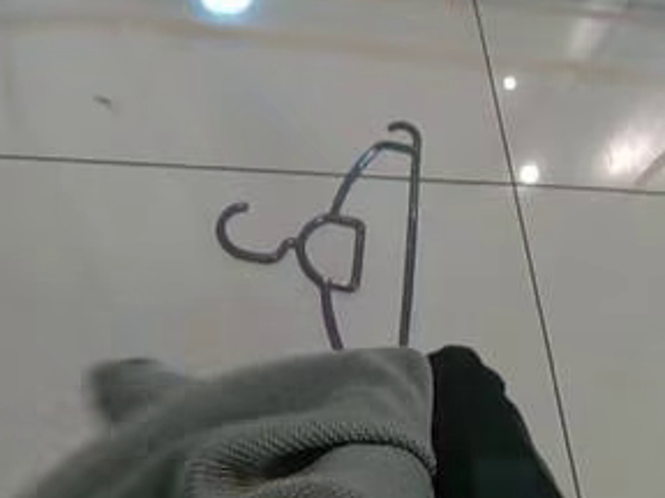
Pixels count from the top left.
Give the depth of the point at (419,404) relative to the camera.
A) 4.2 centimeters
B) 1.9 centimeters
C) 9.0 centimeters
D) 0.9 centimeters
C
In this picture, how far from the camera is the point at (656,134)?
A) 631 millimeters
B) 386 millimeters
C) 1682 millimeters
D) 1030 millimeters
D
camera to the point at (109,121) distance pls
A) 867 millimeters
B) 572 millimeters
A
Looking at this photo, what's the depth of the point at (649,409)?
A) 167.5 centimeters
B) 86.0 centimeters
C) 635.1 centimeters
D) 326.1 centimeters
B
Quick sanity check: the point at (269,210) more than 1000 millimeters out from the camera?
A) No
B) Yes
A
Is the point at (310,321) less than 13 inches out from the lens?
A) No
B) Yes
A
